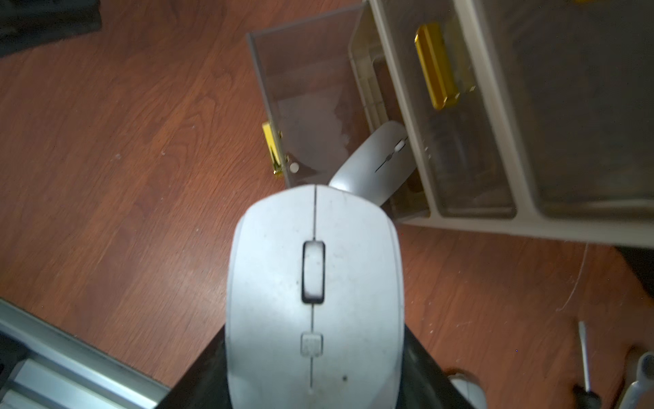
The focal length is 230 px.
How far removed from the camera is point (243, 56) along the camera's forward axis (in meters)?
0.26

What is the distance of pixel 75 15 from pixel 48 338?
1.007 feet

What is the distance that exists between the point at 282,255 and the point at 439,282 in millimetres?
279

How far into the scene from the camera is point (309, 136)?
26.7cm

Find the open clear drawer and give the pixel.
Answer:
[258,70]

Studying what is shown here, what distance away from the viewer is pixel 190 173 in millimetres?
250

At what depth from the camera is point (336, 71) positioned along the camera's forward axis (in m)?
0.27

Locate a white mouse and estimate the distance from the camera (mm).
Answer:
[315,266], 70 mm

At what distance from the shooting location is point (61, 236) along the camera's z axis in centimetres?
23.1

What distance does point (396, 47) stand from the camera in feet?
0.59

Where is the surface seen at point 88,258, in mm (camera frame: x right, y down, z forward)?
(-235, 53, 233)

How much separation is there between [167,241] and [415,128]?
10.36 inches

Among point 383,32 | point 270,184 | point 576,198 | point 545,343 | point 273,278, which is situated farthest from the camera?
point 545,343

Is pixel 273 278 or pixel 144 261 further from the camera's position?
pixel 144 261

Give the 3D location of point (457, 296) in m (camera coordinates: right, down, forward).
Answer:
(0.175, 0.110, 0.287)

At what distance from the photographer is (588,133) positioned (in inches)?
3.76

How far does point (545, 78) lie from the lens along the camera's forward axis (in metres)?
0.10

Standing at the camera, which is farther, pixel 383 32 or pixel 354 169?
pixel 354 169

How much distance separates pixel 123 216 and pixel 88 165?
61 millimetres
